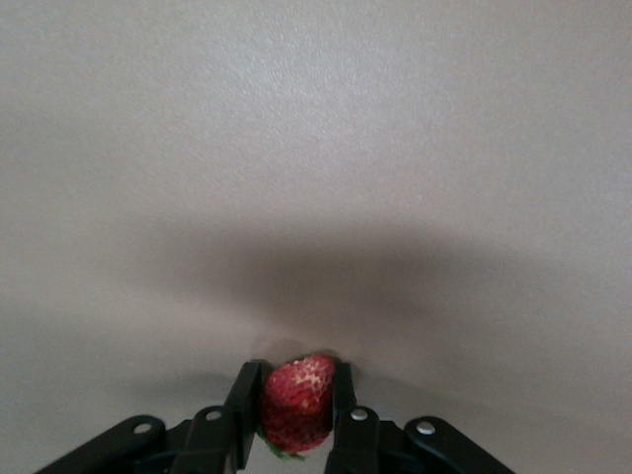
How far is it from the red strawberry seen at (x=296, y=403) over to the surface at (x=607, y=308)?
Options: 0.26 metres | 0.54 metres | 0.12 metres
Answer: 0.12 metres
What is the depth value of the red strawberry seen at (x=296, y=403)?
Options: 0.14 metres | 0.07 metres
Answer: 0.14 metres
Using depth, how far is the surface at (x=474, y=106) from the surface at (x=180, y=143)?
Options: 0.11 metres | 0.06 metres
Answer: 0.11 metres
Find the distance between the surface at (x=249, y=293) and the surface at (x=535, y=56).
Options: 0.24 metres | 0.13 metres
Answer: 0.13 metres
